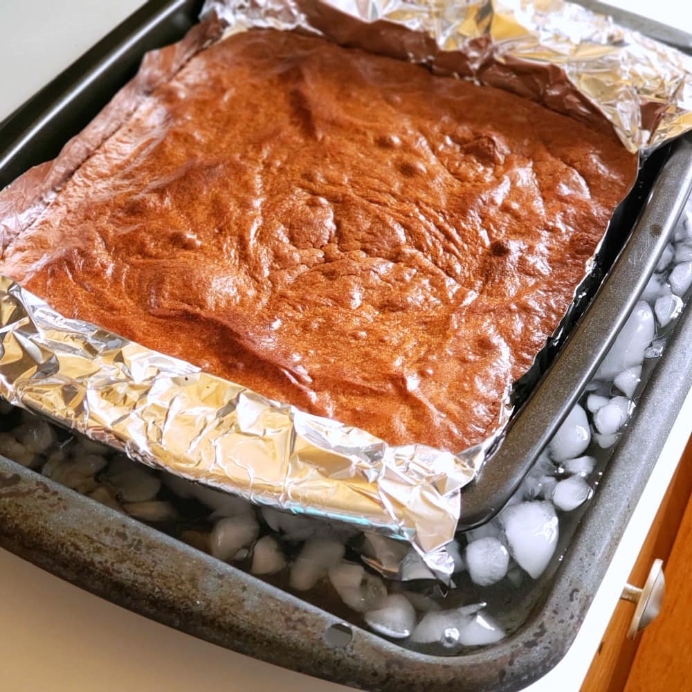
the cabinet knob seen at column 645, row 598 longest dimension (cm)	3.2
